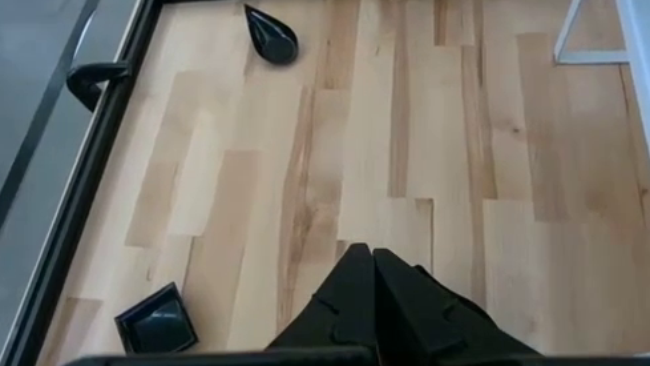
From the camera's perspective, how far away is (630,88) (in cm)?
41.1

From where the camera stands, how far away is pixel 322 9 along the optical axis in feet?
1.738

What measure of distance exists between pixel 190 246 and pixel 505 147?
0.320 m

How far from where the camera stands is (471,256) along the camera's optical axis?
0.370m

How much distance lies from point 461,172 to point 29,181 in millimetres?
1726

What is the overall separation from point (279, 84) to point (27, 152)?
1.623 m

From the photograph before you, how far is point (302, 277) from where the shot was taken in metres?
0.390

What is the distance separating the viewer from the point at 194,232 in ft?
1.413

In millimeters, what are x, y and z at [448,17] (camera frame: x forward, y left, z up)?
(488, -141, 188)

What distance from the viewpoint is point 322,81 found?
483mm

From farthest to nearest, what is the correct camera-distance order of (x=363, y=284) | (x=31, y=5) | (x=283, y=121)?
(x=31, y=5) → (x=283, y=121) → (x=363, y=284)

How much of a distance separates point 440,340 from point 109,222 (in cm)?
46.1

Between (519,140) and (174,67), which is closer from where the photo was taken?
(519,140)

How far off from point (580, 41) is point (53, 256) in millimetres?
583

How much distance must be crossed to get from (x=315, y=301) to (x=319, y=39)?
47.6 cm

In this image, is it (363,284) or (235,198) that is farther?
(235,198)

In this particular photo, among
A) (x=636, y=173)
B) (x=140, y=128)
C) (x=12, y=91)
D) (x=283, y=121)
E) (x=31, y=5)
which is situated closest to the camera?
(x=636, y=173)

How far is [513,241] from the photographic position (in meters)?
0.368

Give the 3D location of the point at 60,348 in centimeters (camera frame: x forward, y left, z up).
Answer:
(40.3, 24.7, -15.4)

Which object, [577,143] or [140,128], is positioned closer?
[577,143]

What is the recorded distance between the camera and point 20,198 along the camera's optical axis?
1594 millimetres

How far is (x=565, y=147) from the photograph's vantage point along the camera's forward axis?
1.301ft

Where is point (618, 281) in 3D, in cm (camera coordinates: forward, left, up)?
(33.8, -23.9, -8.0)
